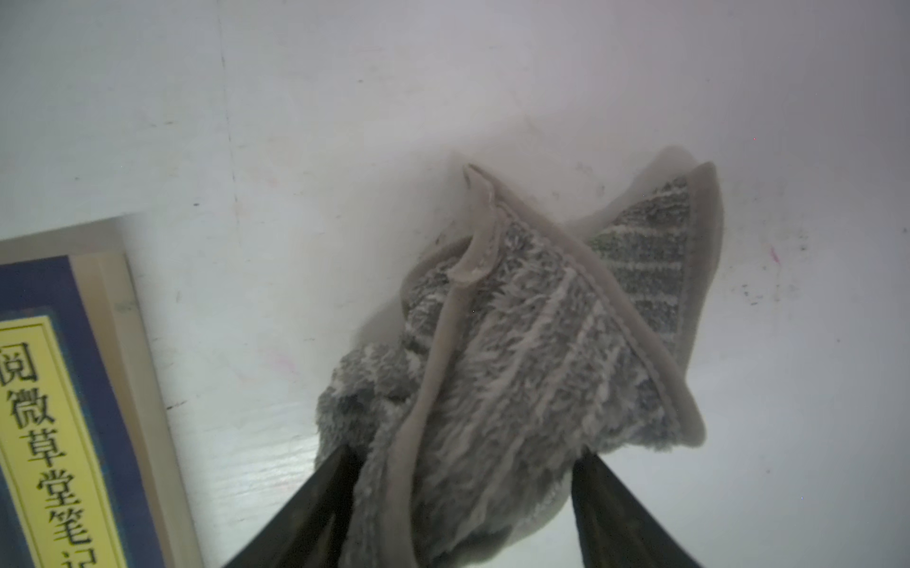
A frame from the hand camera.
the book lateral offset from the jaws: left 4.6 in
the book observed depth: 4.0 in
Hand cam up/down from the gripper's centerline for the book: down
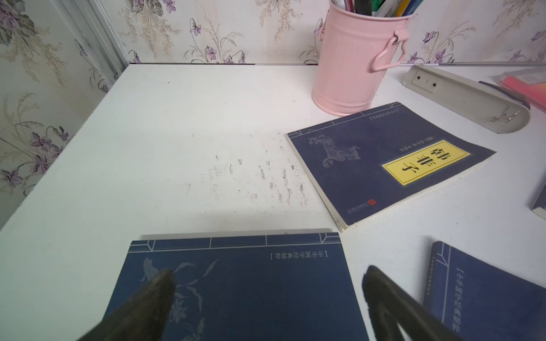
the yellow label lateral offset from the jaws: right 6.3 in
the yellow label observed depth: 8.3 in
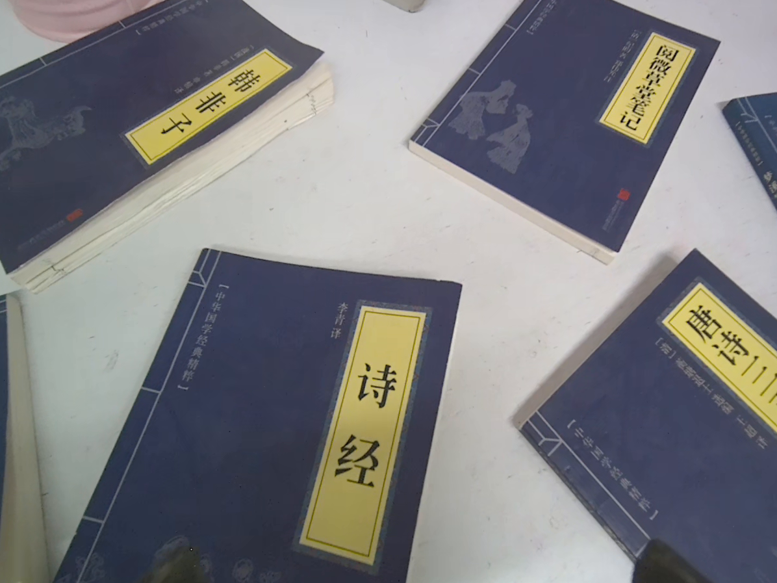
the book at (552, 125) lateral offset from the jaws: right 3.1 in
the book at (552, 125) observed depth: 10.7 in
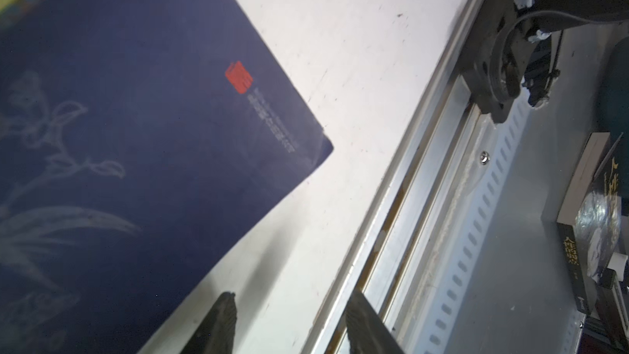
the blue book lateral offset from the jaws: left 2.2 in
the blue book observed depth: 3.4 in
